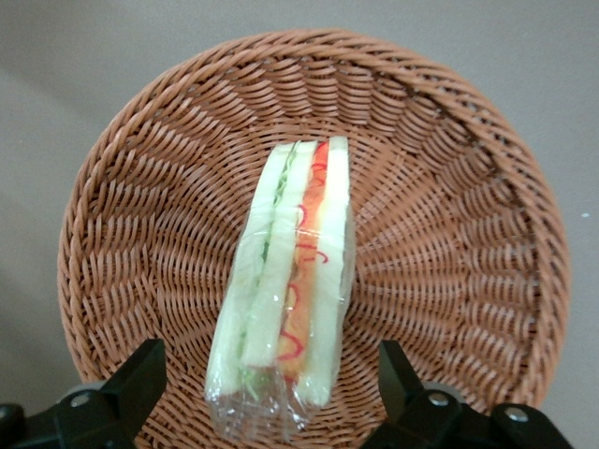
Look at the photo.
How far from the tips of my gripper is the sandwich at x=284, y=291? Give it in centimeters.
Close to 2.9 cm.

